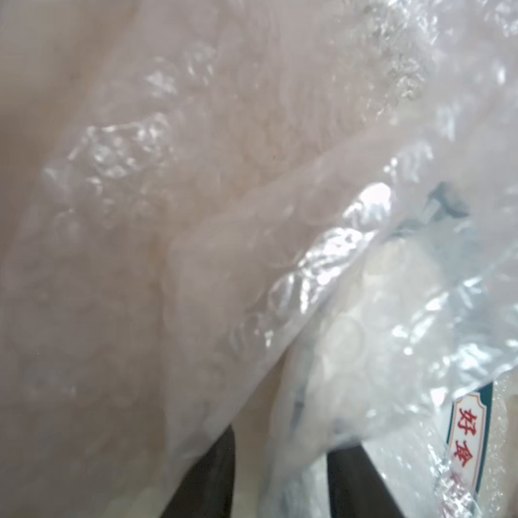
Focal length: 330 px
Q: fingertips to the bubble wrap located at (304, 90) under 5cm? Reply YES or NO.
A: NO
